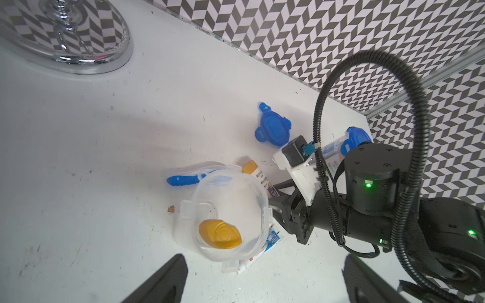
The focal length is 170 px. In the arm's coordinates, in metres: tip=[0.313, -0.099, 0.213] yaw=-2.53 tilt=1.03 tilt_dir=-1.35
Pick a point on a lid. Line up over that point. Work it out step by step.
Lid: at (273, 130)
Going straight down, the gripper lands at: (183, 252)
Gap right in the picture ≈ 0.162 m
Gap up in the picture ≈ 0.249 m
Picture right, in the arm's axes = (cos(yaw), sin(yaw)) = (cos(-2.53), sin(-2.53)) = (-0.819, -0.574)
Picture up, in the arm's axes = (-sin(yaw), cos(yaw)) = (0.574, -0.819)
Move = gap right × picture right + gap up × picture up = 0.162 × (-0.819, -0.574) + 0.249 × (0.574, -0.819) = (0.010, -0.297) m
New position = tip + move = (0.313, -0.099) + (0.010, -0.297) = (0.323, -0.396) m
Distance to move = √(0.010² + (-0.297)²) = 0.297 m
Already lined up (within 0.02 m)? 0.297 ≥ 0.02, so no
